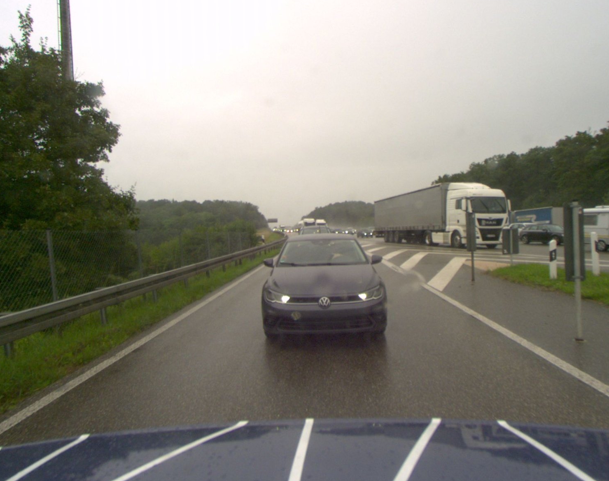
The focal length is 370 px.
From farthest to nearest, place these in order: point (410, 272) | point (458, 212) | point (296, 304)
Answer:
point (458, 212) > point (410, 272) > point (296, 304)

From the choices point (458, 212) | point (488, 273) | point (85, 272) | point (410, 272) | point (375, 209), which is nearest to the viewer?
point (85, 272)

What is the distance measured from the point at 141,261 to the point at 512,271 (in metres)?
9.88

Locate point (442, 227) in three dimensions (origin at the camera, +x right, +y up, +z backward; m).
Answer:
(8.72, 0.86, -23.47)

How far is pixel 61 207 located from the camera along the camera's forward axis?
7701 millimetres

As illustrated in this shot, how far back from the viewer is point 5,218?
8.18m

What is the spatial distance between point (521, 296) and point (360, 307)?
15.9 ft

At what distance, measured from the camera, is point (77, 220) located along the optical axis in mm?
7613

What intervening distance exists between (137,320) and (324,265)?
3.79 metres

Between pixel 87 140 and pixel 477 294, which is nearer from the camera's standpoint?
pixel 477 294

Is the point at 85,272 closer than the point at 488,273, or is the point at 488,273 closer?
the point at 85,272

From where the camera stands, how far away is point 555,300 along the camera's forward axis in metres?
7.48

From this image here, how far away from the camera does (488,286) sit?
936 centimetres

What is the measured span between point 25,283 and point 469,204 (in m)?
23.4

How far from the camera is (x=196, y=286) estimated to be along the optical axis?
11837 millimetres

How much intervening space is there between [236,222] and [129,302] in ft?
55.7

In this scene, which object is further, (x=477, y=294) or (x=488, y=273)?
(x=488, y=273)

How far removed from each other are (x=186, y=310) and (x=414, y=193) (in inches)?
872

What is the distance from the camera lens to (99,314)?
19.4 feet

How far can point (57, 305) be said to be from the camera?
278 inches

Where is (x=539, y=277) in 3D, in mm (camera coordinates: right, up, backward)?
(5876, -915, -9288)

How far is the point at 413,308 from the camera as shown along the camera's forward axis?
7523 millimetres

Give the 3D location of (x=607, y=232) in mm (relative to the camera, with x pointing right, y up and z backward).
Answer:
(13770, 399, -16748)
